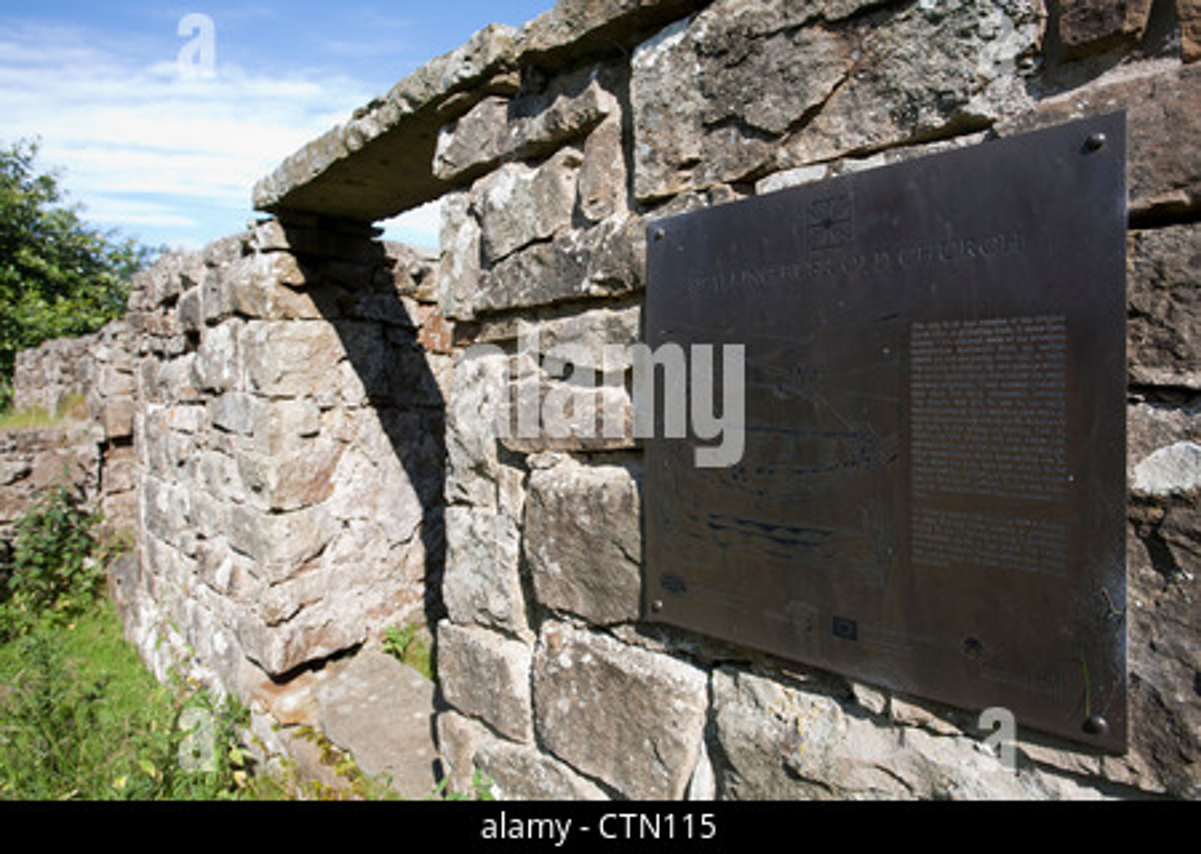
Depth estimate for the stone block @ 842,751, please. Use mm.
Roughly 958 millimetres.
